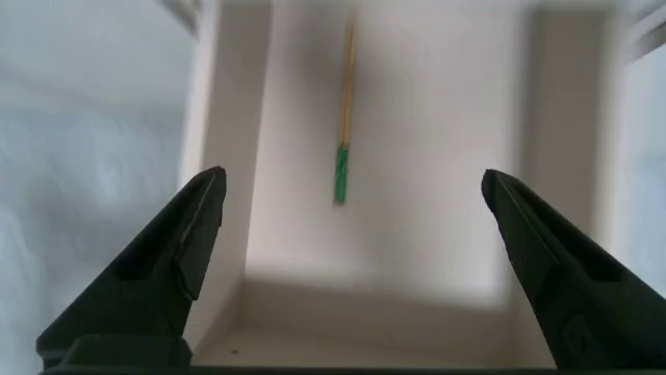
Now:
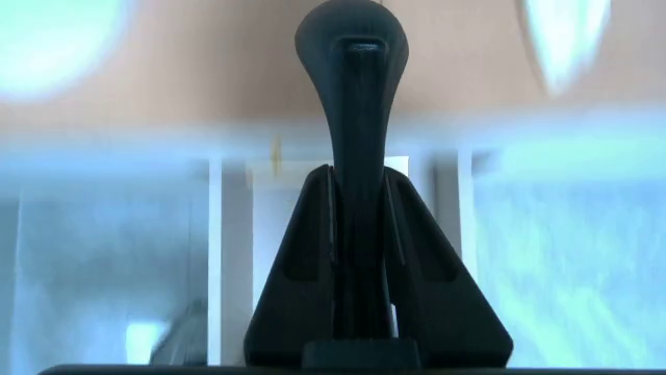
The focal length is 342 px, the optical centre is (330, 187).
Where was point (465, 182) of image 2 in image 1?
[620, 61]
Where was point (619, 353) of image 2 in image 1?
out of view
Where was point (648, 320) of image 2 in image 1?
out of view
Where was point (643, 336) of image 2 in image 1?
out of view
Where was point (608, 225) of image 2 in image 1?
out of view
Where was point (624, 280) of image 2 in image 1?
out of view
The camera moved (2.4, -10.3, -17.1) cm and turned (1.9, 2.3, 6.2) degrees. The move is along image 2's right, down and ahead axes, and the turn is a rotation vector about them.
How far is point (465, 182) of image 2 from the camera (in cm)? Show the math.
In image 1: (620, 61)
Lens distortion: small
With the camera's turn undone = (620, 61) rotated by (-1.9, -2.3, -6.2) degrees = (580, 49)
Shift in y = 49 - 182 = -133 px
Pixels from centre = 49 - 187 = -138 px
Depth = (focal length · move down - pixels from centre · move ahead) / shift = (342 · (-10.3) - (-138) · (-17.1)) / (-133) = (-3522.6 - 2359.8) / (-133) = -5882.4 / (-133) = 44.2 cm
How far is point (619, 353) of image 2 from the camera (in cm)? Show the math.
In image 1: out of view, so can't triangulate
Estimated depth ≈ 83.3 cm
